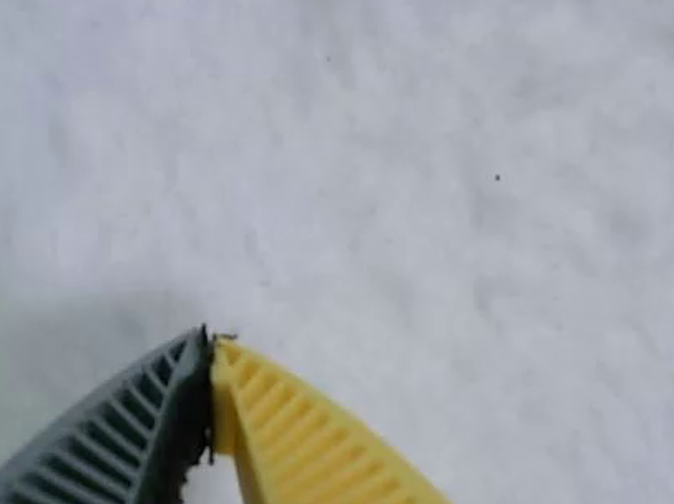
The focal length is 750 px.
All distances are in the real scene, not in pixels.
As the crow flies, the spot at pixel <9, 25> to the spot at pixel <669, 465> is six inches.
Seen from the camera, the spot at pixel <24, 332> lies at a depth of five inches.
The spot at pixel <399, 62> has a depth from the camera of five inches.
